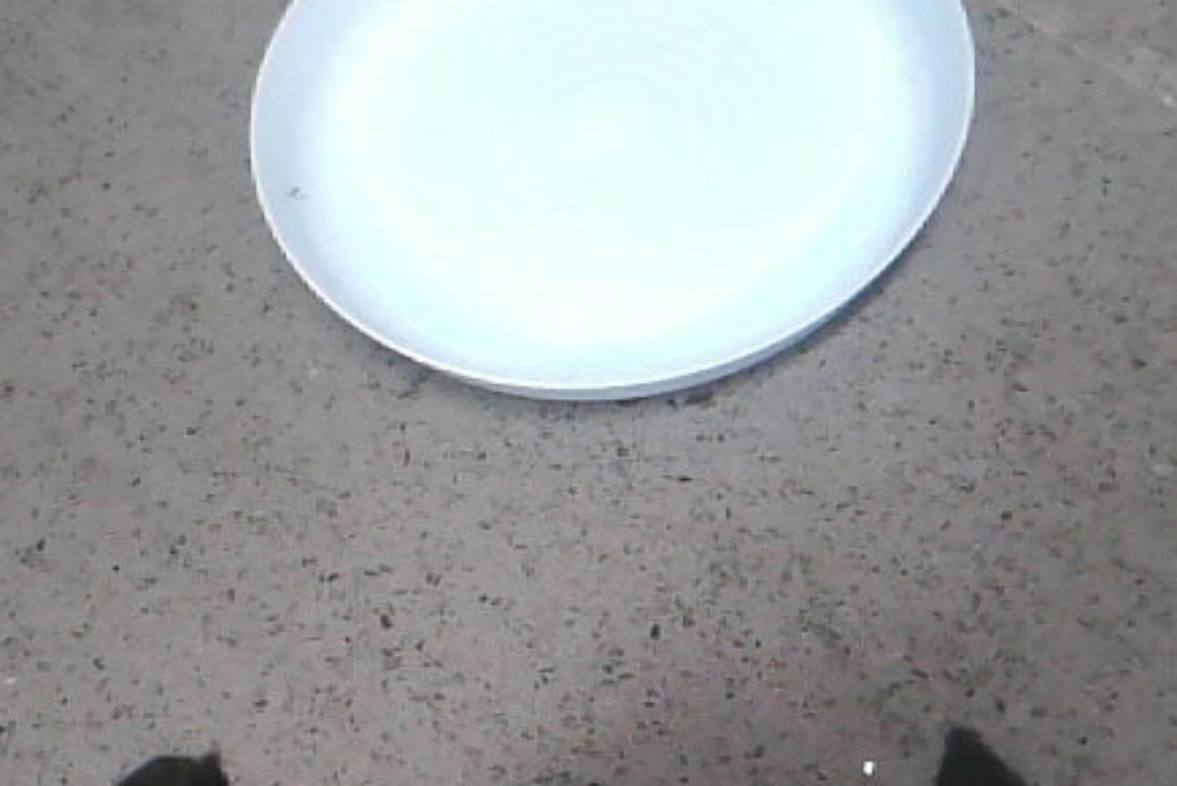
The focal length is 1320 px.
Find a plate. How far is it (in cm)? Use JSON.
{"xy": [565, 182], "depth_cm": 34.7}
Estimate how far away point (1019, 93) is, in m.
0.345
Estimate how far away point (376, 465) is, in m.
0.321
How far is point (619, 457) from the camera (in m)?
0.314
